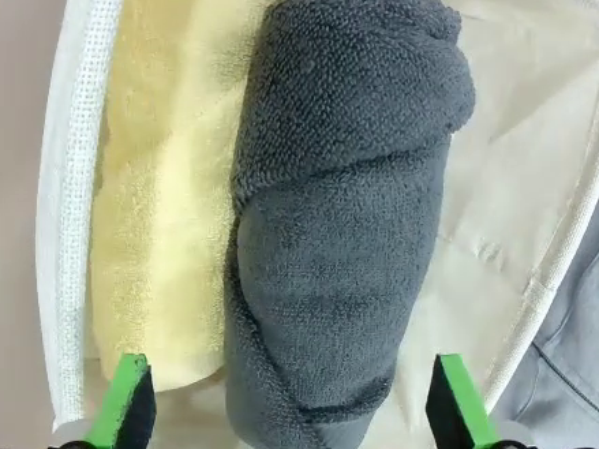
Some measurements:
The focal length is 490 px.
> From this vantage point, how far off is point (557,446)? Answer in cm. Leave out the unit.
40.1
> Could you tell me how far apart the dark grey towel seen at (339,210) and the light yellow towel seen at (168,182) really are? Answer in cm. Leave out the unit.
6.6
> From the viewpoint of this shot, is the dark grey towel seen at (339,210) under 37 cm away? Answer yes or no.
Yes.
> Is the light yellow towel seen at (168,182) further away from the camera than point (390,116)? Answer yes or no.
Yes.
